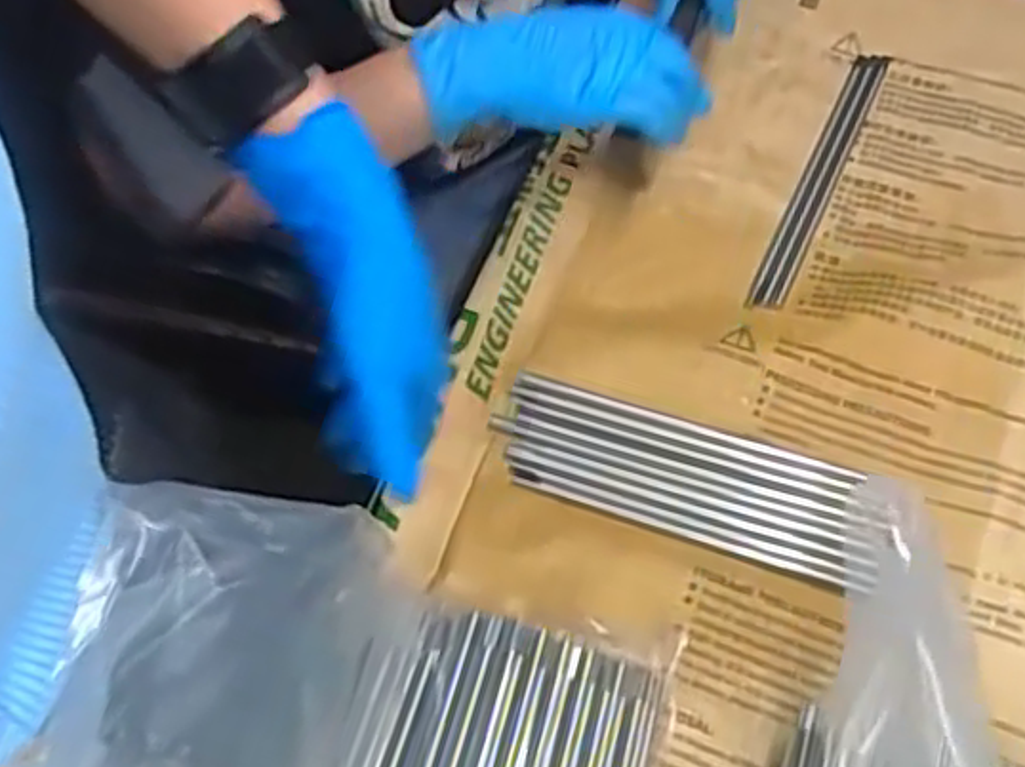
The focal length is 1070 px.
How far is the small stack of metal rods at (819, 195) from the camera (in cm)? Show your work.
Opposite edges: (873, 55), (761, 307)
Real size ≈ 19.2 cm
Apparent size = √((873 - 761)² + (307 - 55)²) = 276 px
Distance from the camera = focal length · real size / apparent size = 1070 · 19.2 / 276 = 74.4 cm
